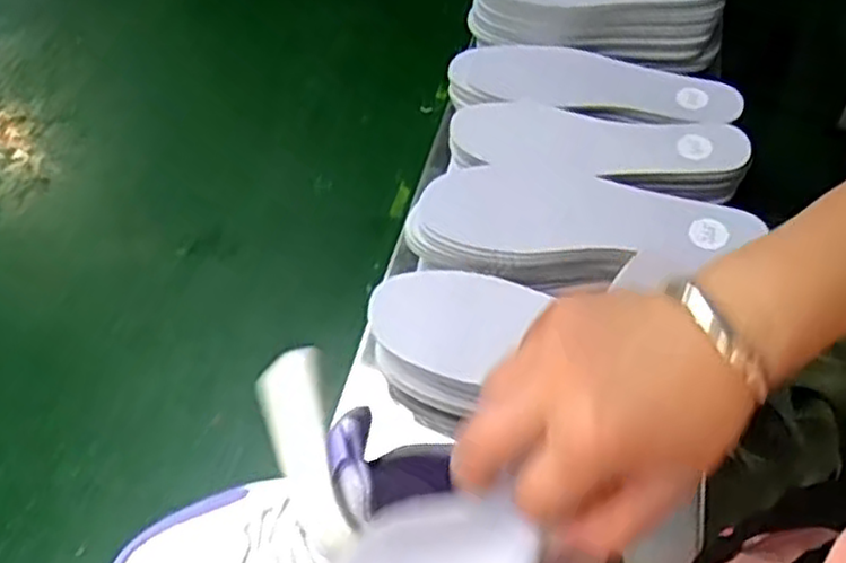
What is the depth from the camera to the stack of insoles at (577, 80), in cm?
70.7
